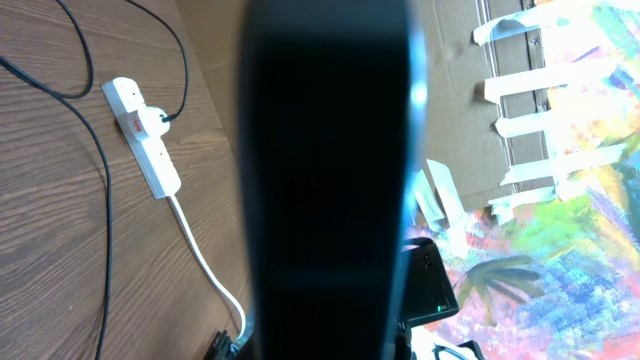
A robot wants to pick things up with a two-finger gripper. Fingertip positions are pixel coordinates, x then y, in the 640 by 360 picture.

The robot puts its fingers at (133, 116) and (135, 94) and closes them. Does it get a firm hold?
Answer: No

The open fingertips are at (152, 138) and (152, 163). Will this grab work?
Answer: No

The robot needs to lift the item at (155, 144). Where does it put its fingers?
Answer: [[168, 107], [168, 143]]

